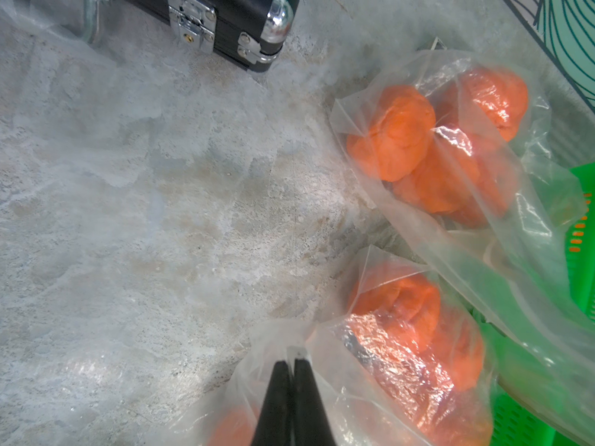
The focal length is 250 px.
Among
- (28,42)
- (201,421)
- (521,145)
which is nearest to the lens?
(28,42)

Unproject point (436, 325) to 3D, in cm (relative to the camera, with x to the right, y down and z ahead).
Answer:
(10.9, 7.6, 19.9)

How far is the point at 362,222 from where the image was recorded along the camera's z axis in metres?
0.24

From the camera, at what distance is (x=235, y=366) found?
0.669ft

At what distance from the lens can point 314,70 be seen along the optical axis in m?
0.22

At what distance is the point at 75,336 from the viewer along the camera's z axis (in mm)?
161

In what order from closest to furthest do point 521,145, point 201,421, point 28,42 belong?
point 28,42 < point 201,421 < point 521,145

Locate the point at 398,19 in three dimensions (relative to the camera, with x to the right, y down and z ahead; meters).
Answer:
(0.098, -0.185, 0.249)

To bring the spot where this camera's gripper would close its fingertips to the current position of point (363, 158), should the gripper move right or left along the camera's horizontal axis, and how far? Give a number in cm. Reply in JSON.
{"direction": "right", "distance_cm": 5.3}

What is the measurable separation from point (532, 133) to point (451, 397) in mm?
226

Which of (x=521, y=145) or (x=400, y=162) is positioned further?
(x=521, y=145)

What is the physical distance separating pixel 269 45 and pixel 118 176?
5.02 inches

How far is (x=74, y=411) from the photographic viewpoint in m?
0.16

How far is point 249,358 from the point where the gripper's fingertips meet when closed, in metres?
0.13

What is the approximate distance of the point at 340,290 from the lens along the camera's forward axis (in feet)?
0.78

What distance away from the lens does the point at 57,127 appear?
0.15 meters

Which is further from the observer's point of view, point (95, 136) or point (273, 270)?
point (273, 270)

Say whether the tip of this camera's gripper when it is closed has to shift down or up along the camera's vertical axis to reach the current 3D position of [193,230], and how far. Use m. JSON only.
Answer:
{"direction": "up", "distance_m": 0.046}

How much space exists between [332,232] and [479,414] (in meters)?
0.20

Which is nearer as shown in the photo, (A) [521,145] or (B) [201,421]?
(B) [201,421]

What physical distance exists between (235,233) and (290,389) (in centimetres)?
13.5

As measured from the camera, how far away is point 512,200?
7.59 inches

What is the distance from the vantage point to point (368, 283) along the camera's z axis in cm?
20.2

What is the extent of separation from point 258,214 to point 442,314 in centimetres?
16.7

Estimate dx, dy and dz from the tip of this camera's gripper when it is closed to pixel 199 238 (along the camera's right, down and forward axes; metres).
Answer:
(-0.072, -0.041, 0.094)

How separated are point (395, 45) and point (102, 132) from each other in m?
0.26

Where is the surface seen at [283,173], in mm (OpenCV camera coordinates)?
(-12, -39, 211)
